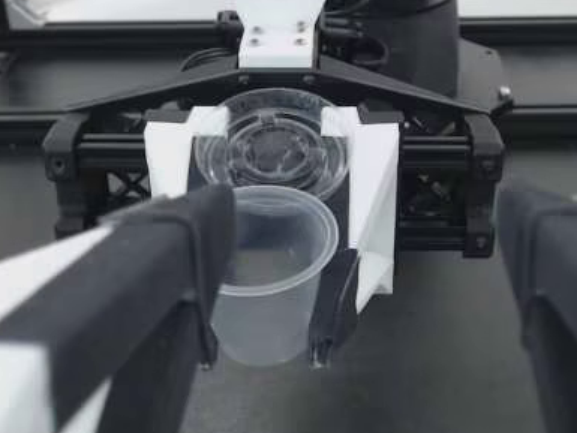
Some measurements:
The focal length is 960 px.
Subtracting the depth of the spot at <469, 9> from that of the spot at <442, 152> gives -57.9cm.
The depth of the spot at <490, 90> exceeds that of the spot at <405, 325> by 14.6cm.
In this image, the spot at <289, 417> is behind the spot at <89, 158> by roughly 13.2cm.
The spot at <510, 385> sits 47.1cm from the camera.
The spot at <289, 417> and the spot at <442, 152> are 18.8cm apart.
